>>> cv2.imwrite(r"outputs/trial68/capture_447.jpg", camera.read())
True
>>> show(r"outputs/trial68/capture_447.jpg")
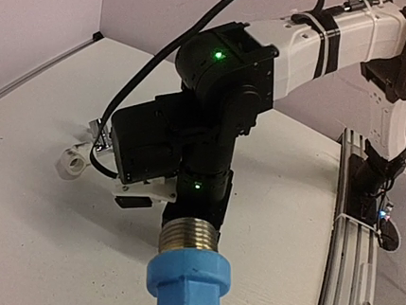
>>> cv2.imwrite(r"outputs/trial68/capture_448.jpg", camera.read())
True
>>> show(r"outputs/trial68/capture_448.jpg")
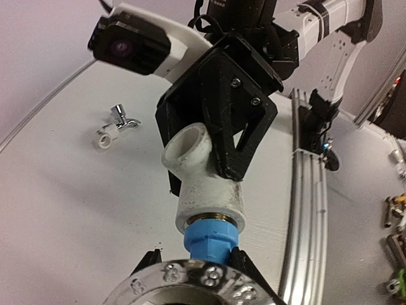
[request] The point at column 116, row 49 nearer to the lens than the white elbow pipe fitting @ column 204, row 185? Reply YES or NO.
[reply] NO
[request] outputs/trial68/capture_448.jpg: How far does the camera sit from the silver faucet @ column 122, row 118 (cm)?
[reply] The camera is 47.7 centimetres from the silver faucet @ column 122, row 118.
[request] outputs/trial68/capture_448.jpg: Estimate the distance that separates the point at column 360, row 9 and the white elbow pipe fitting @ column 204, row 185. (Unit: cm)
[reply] roughly 40.7 centimetres
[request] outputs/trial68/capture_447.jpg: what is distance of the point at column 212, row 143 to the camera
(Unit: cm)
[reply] 28.7 centimetres or so.
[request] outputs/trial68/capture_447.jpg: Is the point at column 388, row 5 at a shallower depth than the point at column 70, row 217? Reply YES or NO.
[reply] YES
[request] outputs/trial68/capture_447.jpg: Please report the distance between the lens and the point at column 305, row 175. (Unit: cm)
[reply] 64.2 centimetres, roughly.
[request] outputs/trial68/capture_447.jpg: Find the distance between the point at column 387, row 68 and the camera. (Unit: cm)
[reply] Its depth is about 34.3 centimetres.
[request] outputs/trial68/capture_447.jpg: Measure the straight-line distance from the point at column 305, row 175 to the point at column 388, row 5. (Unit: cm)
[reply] They're about 40.2 centimetres apart.
